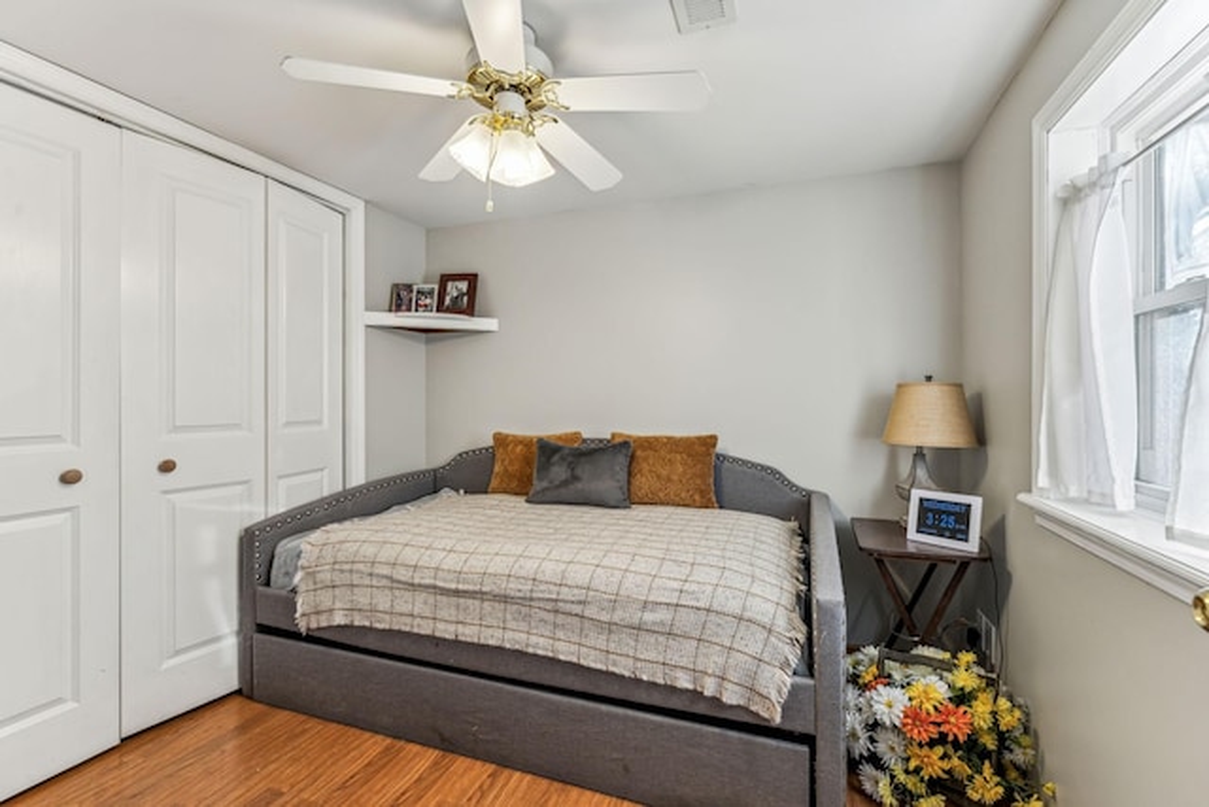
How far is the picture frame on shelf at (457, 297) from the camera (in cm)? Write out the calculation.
Opposite edges: (457, 272), (457, 315)
Real size ≈ 25.1 cm
Size in the image = 315 - 272 = 43 px
Focal length ≈ 530 px
Depth = focal length × real size / size in the image = 530 × 25.1 / 43 = 309.4 cm
